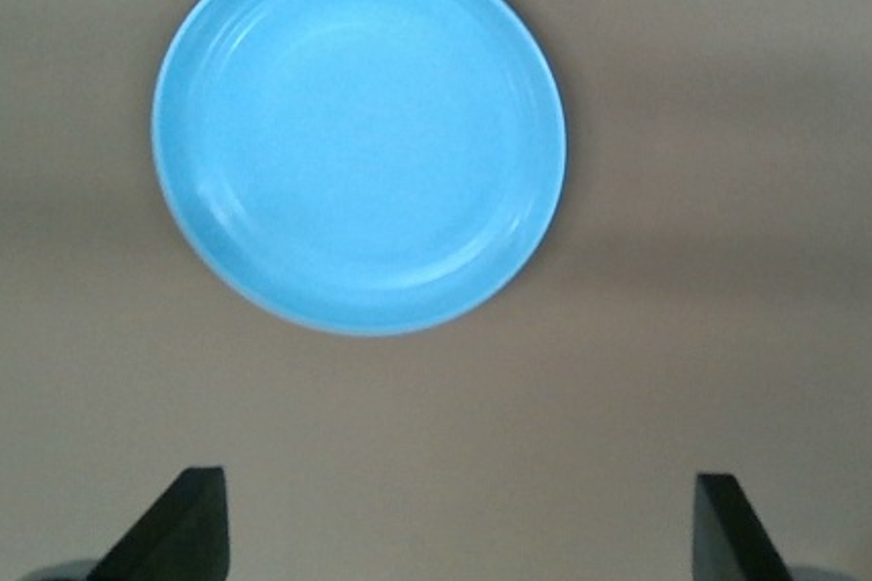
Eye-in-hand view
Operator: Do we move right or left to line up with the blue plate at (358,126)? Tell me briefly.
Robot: Hmm, left.
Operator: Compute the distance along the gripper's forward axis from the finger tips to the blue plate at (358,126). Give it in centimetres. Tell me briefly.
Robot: 24.6 cm forward.
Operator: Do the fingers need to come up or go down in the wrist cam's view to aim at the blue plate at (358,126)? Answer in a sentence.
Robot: That's a move up.
